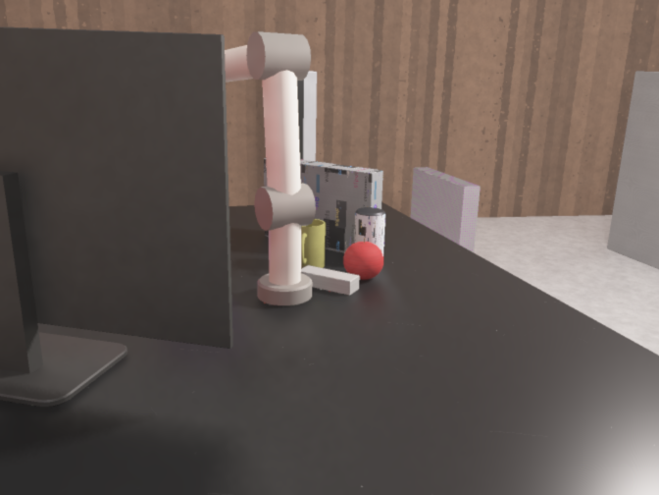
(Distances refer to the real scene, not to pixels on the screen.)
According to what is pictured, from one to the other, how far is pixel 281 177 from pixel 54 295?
0.408 metres

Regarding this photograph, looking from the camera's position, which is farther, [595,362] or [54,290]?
[595,362]

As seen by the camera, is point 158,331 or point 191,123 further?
point 158,331

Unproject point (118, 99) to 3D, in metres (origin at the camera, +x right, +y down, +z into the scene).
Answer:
(-0.247, -0.173, 0.718)

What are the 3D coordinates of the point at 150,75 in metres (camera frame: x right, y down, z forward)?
(-0.204, -0.197, 0.699)

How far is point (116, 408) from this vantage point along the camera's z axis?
775 mm

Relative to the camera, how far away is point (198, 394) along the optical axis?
0.807 meters

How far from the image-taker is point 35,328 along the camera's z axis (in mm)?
838

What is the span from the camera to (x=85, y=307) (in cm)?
81.5

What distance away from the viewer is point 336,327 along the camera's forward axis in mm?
1014

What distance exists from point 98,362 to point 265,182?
0.722 metres

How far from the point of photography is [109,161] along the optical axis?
744 millimetres

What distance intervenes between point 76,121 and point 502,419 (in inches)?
25.31

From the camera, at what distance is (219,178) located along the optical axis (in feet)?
2.337

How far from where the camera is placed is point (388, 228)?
1.638 meters

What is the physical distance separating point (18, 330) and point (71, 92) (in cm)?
32.4
